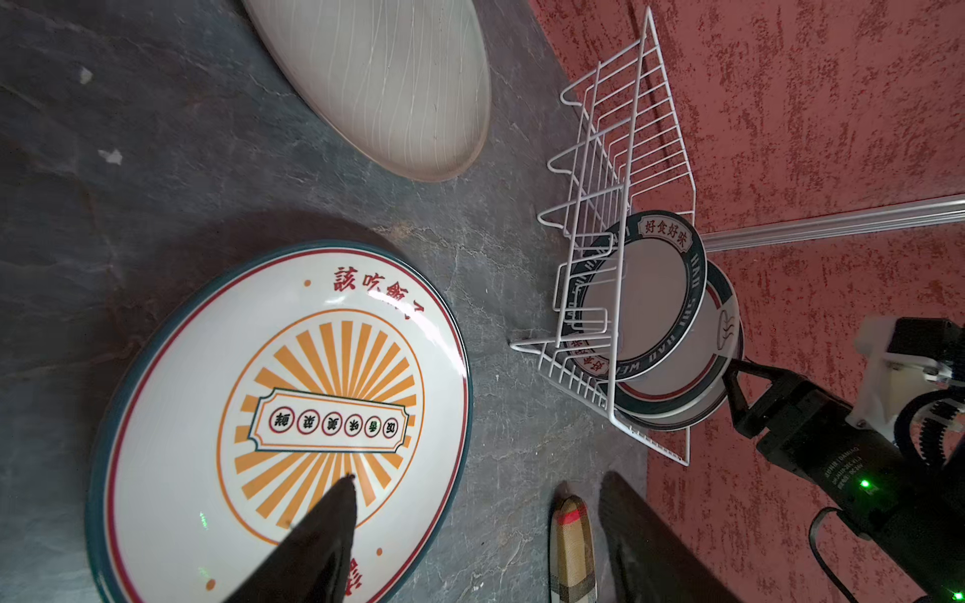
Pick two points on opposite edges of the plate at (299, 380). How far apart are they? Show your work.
Actual span ~ 19.5 cm
Edges: (103, 421), (469, 422)
Apparent span = sqrt((469 - 103)**2 + (422 - 421)**2) = 366 px
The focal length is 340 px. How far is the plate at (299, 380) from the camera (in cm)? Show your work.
Depth = focal length * actual span / apparent span = 340 * 19.5 / 366 = 18.1 cm
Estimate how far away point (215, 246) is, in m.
0.164
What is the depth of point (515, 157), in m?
0.378
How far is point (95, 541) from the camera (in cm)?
11.4
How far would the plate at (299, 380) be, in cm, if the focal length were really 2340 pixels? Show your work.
Depth = focal length * actual span / apparent span = 2340 * 19.5 / 366 = 124.7 cm
